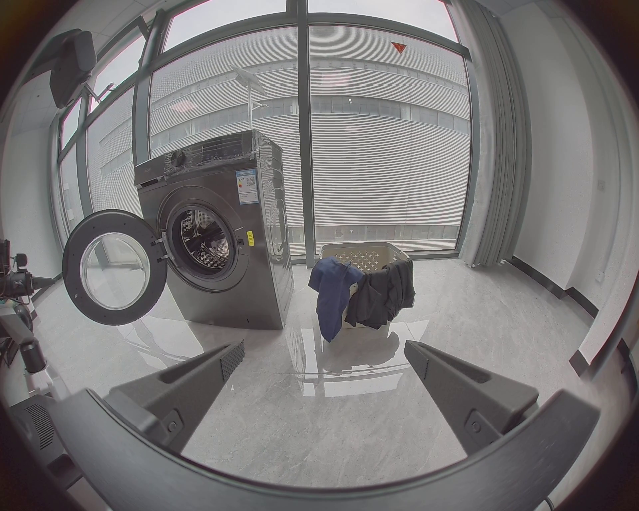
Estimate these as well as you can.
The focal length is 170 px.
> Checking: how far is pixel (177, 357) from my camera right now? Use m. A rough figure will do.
The camera is 0.59 m from pixel (177, 357).
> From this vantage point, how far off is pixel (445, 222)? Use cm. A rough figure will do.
139 cm.
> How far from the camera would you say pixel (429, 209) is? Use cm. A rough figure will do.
Approximately 134 cm.
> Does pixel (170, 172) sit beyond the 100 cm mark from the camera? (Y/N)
N
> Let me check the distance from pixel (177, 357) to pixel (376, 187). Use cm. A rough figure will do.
Around 164 cm, point to point.
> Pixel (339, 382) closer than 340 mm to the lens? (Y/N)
N
